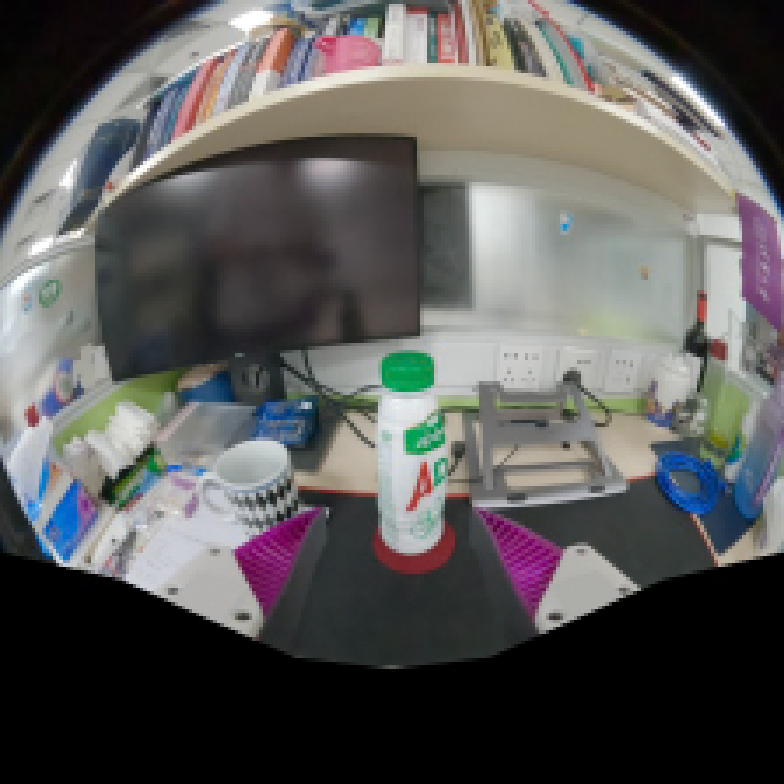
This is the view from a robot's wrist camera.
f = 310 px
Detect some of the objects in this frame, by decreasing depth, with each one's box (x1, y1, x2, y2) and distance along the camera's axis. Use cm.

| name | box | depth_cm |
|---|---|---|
| gray laptop stand | [466, 382, 626, 508] | 46.2 |
| black monitor | [94, 136, 420, 382] | 36.9 |
| black and white mug | [200, 441, 301, 532] | 30.9 |
| red round coaster | [371, 522, 455, 574] | 28.5 |
| black desk mat | [294, 480, 714, 665] | 22.5 |
| white bottle | [378, 354, 448, 556] | 22.3 |

